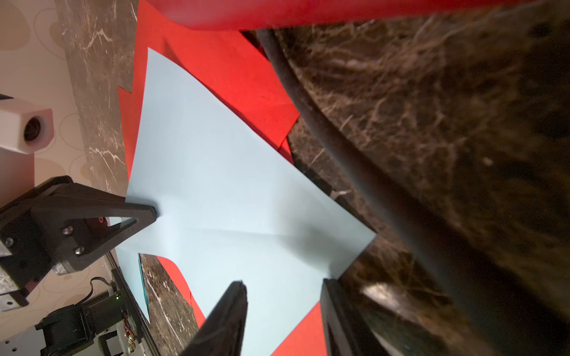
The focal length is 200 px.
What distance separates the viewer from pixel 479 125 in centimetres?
5.6

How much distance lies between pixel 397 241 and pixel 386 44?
0.211ft

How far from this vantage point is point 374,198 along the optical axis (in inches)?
3.03

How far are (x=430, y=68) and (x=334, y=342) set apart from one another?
98 mm

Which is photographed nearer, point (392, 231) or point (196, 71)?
point (392, 231)

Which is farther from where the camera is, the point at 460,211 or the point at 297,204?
the point at 297,204

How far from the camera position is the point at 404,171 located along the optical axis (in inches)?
2.72

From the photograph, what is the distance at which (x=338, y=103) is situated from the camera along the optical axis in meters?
0.080

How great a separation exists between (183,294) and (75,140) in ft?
2.072

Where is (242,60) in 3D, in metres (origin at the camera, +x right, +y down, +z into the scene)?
(-0.022, -0.058, 0.107)

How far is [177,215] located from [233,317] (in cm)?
13.2

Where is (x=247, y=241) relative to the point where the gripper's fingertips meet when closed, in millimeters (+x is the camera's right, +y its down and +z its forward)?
(-24, -12, 34)

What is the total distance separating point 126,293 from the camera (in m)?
0.472

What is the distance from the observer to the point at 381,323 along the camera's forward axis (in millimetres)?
84

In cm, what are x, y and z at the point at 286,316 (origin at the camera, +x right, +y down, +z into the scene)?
(0.2, 7.9, 12.0)

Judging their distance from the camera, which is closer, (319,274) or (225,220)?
(319,274)

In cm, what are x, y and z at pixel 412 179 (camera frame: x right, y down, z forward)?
(4.4, 0.1, 6.8)

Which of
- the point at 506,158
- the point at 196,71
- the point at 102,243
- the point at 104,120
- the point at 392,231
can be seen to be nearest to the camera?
the point at 506,158

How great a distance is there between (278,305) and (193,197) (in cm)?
9.6

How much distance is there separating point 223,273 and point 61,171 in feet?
2.379

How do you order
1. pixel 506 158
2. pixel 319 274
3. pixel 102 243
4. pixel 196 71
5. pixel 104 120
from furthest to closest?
pixel 104 120, pixel 102 243, pixel 196 71, pixel 319 274, pixel 506 158

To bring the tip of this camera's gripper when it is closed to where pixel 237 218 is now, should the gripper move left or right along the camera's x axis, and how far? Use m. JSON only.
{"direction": "left", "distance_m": 0.030}

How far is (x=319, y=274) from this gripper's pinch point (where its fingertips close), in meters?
0.019

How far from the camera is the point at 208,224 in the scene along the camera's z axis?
0.496 feet

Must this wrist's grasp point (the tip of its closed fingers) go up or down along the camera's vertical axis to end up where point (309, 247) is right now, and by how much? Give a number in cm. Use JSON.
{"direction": "up", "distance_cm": 1.7}

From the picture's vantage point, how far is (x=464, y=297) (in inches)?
2.54

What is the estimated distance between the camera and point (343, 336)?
65 mm
